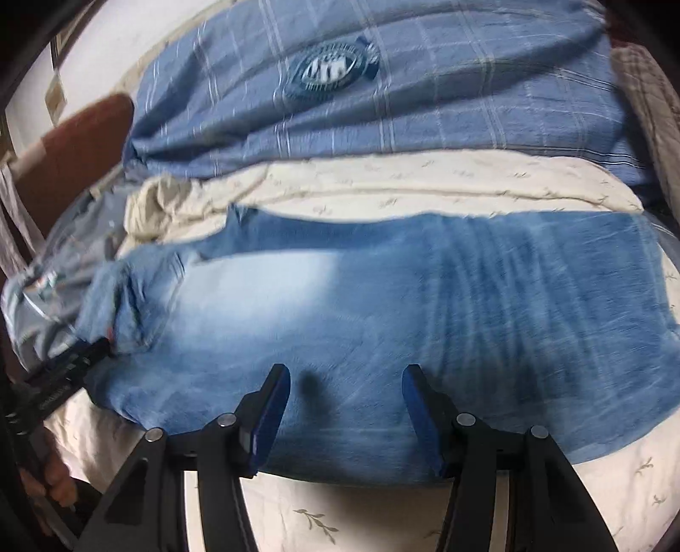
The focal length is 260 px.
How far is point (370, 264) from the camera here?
0.18 metres

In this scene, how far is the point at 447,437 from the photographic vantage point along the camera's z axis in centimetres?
6.9

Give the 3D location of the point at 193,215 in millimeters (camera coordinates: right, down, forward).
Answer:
(-248, -138, 361)

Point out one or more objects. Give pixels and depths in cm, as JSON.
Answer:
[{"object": "blue checked quilt", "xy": [383, 98], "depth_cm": 28.1}, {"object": "jeans", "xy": [383, 323], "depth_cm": 15.0}]

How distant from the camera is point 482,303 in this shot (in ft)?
0.45

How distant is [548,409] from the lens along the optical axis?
0.295 ft

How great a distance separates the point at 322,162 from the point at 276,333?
0.29 metres

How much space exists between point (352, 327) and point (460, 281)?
7.1cm

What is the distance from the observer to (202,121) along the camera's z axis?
343mm

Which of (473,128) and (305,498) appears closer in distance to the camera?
(305,498)

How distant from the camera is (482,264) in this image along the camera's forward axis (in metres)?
0.15

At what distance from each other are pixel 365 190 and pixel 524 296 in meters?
0.21

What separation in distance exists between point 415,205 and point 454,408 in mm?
208

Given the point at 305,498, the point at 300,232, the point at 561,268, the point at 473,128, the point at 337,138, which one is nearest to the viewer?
the point at 305,498

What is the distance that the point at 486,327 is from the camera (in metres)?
0.13

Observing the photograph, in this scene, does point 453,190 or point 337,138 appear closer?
point 453,190

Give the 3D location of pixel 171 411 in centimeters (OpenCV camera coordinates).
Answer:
(-11.7, 7.5, 13.6)

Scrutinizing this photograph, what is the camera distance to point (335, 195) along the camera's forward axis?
28.6cm
